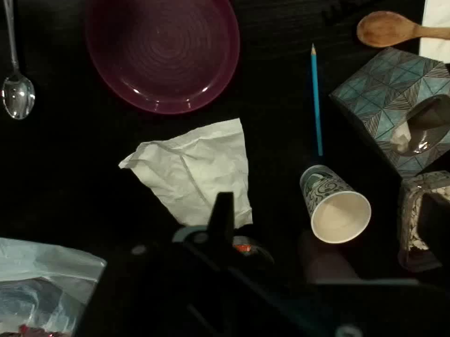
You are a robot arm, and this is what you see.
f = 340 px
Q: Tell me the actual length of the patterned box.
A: roughly 162mm
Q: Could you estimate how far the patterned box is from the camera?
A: roughly 414mm
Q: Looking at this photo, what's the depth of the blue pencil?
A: roughly 497mm
